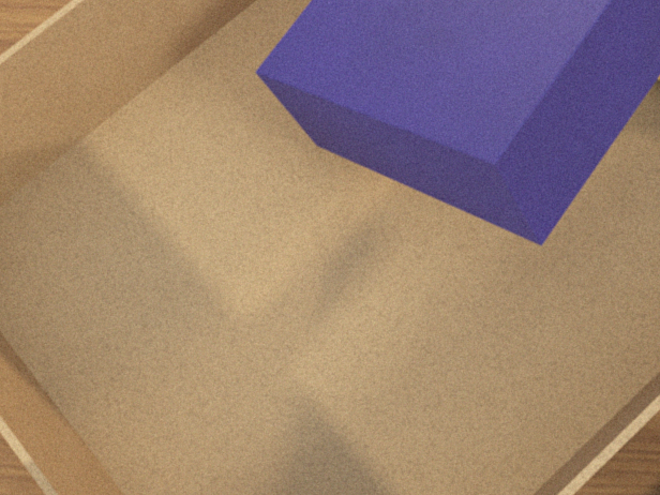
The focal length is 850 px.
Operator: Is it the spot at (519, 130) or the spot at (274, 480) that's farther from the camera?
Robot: The spot at (274, 480)
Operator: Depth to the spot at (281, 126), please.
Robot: About 61.2 cm
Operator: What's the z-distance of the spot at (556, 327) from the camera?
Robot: About 55.0 cm
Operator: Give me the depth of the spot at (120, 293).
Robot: About 58.3 cm
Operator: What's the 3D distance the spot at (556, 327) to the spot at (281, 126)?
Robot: About 23.7 cm
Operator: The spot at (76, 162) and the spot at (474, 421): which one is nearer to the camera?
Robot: The spot at (474, 421)
